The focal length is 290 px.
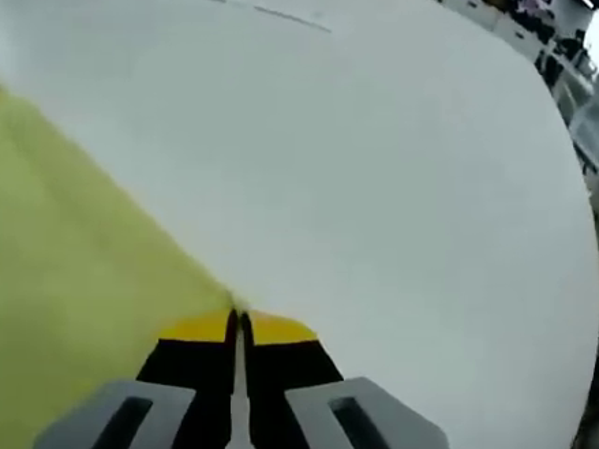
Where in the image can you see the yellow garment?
[14,253]

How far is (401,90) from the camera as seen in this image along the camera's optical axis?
0.25 metres

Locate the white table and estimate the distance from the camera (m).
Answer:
(382,157), 0.194 m

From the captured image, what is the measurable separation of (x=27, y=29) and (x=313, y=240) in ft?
1.93

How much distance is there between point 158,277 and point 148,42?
0.845 feet

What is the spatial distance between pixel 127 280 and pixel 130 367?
0.04m

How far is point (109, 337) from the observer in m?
0.10

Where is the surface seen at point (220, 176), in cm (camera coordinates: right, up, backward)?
(-4.6, 2.7, -16.1)

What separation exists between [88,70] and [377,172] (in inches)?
10.93

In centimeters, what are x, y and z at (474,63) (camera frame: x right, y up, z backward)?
(30.2, 23.9, -35.6)

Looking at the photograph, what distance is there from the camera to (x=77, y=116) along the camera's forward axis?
0.16 m

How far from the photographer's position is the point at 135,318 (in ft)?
0.37

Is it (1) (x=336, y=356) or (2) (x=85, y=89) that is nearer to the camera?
(1) (x=336, y=356)

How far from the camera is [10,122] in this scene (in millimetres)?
141

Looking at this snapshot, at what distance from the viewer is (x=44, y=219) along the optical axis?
0.383 ft

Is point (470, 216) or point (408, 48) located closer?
point (470, 216)

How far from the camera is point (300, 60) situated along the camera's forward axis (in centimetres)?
24.4

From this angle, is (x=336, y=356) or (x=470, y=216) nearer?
(x=336, y=356)

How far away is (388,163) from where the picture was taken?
19.2cm
